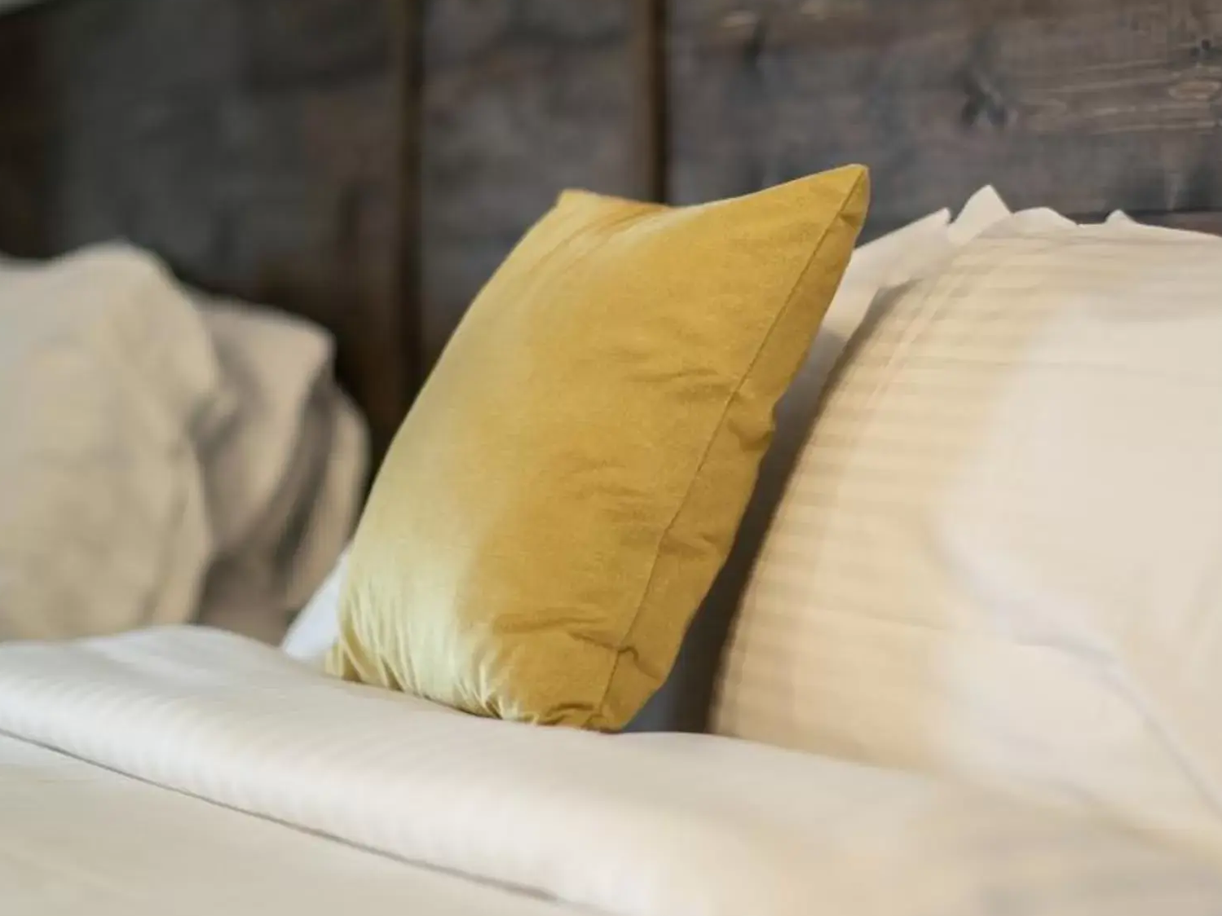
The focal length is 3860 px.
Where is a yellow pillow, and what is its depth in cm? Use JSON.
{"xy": [588, 450], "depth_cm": 238.1}
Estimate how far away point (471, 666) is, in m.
2.373
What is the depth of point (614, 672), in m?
2.361
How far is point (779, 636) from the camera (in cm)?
237.0
